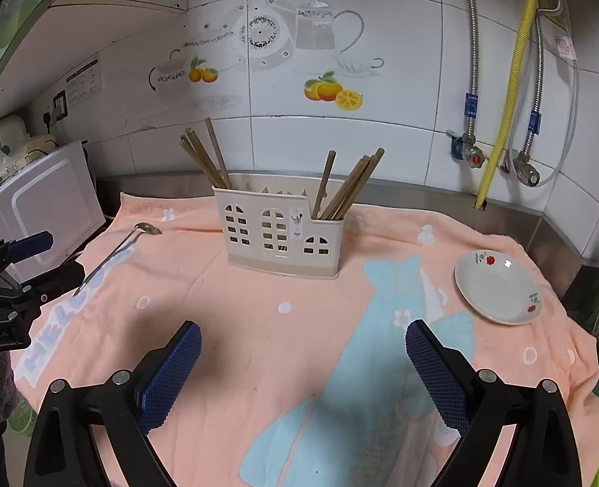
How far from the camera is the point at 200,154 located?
314mm

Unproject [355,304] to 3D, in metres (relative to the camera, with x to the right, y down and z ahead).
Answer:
(0.083, 0.090, 0.371)

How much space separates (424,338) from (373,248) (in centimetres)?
39.6

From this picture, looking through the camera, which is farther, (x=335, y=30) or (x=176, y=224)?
(x=176, y=224)

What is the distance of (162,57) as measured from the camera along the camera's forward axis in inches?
14.64

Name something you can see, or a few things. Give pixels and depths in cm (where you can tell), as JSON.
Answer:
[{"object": "cream utensil holder", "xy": [279, 234], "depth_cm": 37.9}, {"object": "metal spoon", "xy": [113, 253], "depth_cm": 43.9}, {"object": "white appliance", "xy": [46, 209]}, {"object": "small white dish", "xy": [498, 287], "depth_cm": 36.3}]

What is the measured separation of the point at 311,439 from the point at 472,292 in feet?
1.11

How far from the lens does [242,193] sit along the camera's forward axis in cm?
35.2

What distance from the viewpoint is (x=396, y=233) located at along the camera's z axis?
474 millimetres

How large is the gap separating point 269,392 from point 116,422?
9.76 inches

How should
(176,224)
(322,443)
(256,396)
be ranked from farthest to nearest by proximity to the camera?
1. (176,224)
2. (256,396)
3. (322,443)

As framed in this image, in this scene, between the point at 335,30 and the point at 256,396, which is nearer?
the point at 256,396

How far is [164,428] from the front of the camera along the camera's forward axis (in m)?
0.21

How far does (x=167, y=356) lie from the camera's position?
0.08 m

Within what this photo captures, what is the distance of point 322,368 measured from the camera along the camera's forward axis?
286 millimetres

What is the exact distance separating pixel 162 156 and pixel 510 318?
75.5 centimetres

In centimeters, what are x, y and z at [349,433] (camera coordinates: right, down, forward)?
(5.3, 19.9, 21.6)

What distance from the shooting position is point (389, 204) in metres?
0.46
